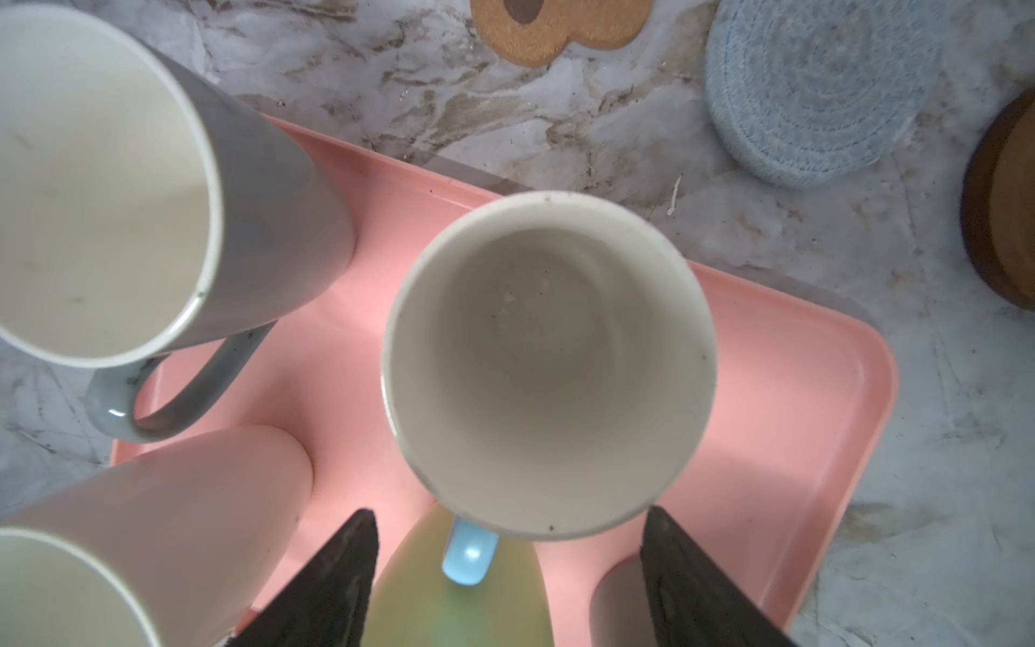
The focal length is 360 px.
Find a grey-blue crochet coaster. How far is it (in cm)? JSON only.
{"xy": [821, 73], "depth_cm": 16.7}
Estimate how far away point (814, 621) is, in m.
0.21
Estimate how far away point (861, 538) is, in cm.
20.2
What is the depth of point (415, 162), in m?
0.19
